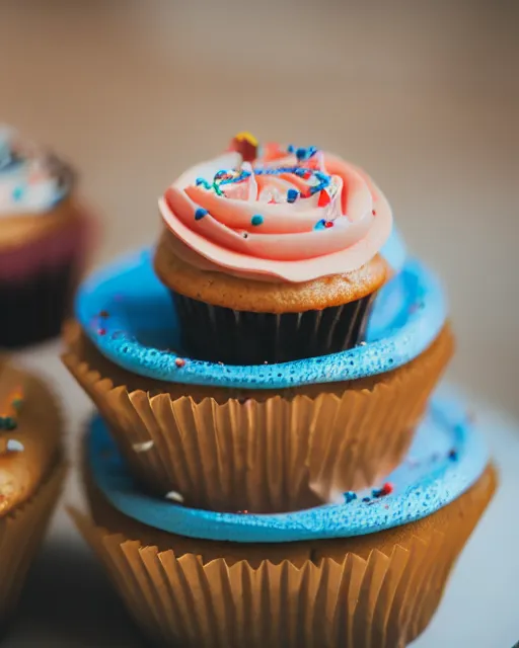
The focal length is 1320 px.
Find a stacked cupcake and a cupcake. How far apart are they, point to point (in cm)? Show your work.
Stacked cupcake: at (276, 413), depth ≈ 24.8 cm
Cupcake: at (255, 403), depth ≈ 24.7 cm
Gap in the image plane ≈ 0.4 cm
Depth gap = 24.8 − 24.7 = 0.1 cm
Straight-line distance = √(gap in the image plane² + depth gap²) = √(0.4² + 0.1²) = 0.4 cm
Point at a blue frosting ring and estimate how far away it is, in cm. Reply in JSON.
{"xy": [352, 518], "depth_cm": 25.0}
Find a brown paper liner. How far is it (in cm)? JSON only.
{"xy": [286, 579], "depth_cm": 25.2}
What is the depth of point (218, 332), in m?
0.26
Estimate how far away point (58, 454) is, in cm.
28.0
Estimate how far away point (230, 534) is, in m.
0.25
